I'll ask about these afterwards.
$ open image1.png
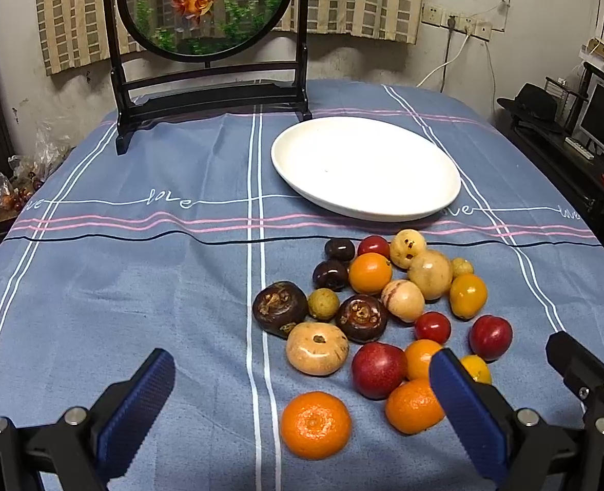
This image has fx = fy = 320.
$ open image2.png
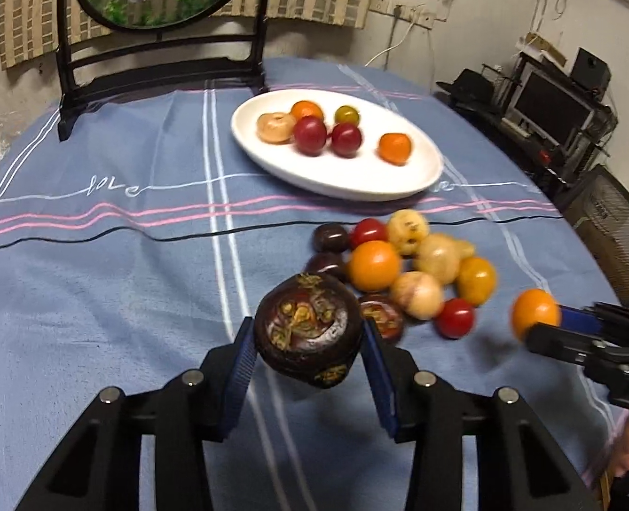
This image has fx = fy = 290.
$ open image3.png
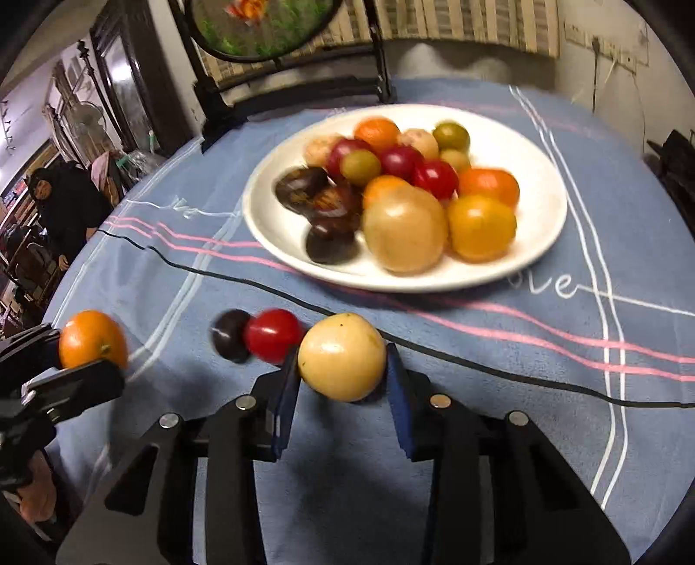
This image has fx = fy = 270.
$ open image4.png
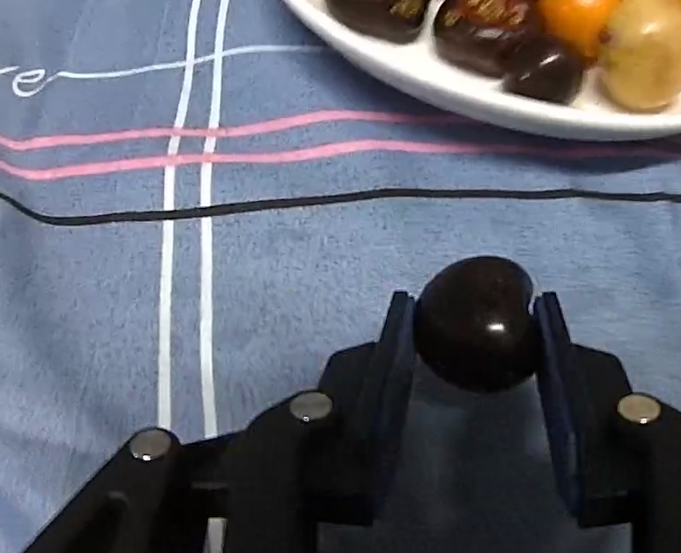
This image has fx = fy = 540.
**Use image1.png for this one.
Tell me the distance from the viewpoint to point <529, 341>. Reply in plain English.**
Roughly 23.7 cm.

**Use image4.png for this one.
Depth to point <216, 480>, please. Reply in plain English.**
Close to 8.0 cm.

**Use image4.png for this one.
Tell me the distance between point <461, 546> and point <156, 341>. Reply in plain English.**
Around 9.9 cm.

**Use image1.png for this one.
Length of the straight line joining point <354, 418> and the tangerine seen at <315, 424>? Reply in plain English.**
Somewhere around 4.3 cm.

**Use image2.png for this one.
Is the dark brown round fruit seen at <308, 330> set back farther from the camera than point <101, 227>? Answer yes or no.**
no

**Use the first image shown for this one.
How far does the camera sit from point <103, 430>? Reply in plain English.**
The depth is 5.8 cm.

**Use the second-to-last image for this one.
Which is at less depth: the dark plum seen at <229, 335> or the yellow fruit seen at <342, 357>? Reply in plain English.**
The yellow fruit, it seems.

